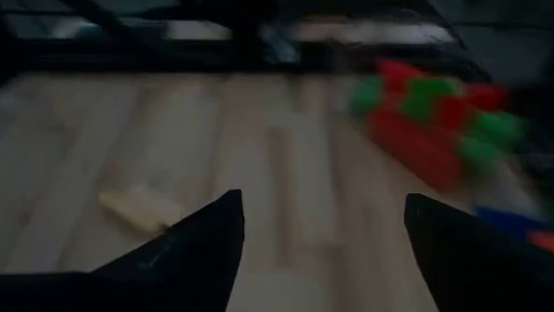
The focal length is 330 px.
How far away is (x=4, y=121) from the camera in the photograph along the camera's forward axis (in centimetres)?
45.5

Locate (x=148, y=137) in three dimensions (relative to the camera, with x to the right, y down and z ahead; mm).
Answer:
(-165, -25, 438)

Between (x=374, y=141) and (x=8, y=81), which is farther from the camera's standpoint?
(x=8, y=81)

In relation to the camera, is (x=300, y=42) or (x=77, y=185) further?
(x=300, y=42)

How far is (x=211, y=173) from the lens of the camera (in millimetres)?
399

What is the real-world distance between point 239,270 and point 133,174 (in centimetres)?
17.3

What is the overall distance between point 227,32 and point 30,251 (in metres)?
0.39

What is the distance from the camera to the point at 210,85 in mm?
512

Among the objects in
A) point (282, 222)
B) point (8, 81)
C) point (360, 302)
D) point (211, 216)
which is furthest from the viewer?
point (8, 81)

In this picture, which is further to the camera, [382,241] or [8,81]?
[8,81]

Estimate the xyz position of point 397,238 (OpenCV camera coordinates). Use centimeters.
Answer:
(12.7, 8.7, 34.5)

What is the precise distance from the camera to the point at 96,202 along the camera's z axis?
37.1 cm

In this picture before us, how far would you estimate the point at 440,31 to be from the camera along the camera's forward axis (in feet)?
2.02

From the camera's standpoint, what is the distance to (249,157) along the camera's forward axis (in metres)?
0.42

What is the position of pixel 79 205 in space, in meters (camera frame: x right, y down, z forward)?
(-0.211, 0.053, 0.369)

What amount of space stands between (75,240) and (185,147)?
0.15 meters

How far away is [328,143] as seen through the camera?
17.11 inches

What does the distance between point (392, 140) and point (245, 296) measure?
0.25 meters

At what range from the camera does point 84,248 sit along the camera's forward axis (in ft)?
1.10

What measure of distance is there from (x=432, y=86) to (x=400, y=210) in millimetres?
183

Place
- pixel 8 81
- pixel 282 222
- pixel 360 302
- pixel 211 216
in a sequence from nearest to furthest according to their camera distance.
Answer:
pixel 211 216 < pixel 360 302 < pixel 282 222 < pixel 8 81

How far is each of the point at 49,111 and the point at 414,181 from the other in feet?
1.61

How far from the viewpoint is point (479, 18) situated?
2.37 meters
